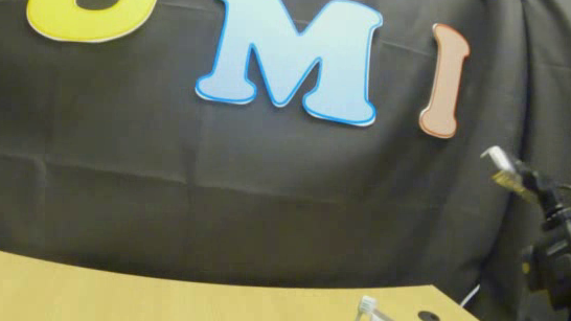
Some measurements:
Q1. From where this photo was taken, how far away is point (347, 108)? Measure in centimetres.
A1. ~78.1 cm.

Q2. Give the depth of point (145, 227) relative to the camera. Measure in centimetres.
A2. ~67.6 cm.

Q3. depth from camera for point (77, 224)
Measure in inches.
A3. ~24.7 in.

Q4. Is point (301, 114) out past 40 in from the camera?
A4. No.

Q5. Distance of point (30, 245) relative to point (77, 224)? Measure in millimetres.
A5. ~150 mm.

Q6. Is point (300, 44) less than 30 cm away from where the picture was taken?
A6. No.

